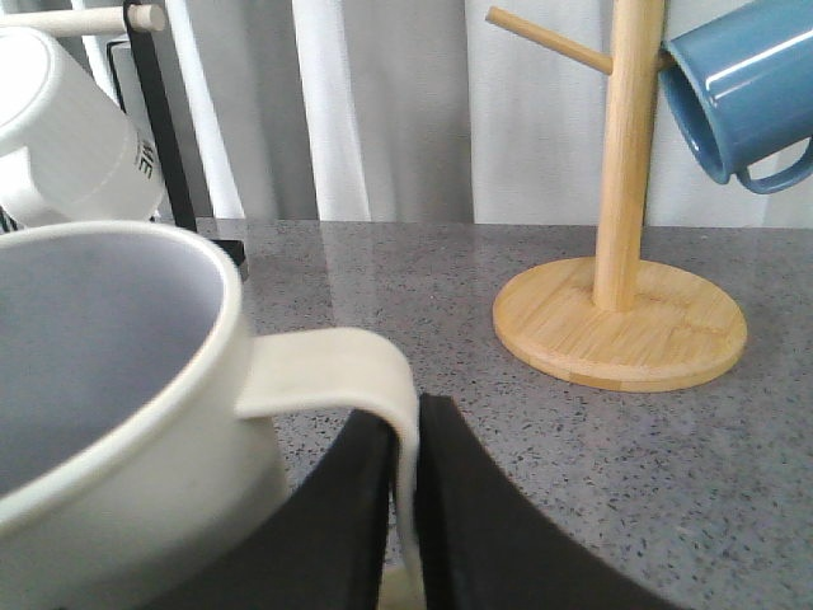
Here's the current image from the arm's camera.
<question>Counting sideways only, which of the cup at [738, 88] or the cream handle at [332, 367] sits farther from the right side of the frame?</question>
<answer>the cream handle</answer>
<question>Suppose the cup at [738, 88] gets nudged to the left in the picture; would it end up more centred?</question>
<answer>yes</answer>
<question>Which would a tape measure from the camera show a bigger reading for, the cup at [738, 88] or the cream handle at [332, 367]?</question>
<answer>the cup</answer>
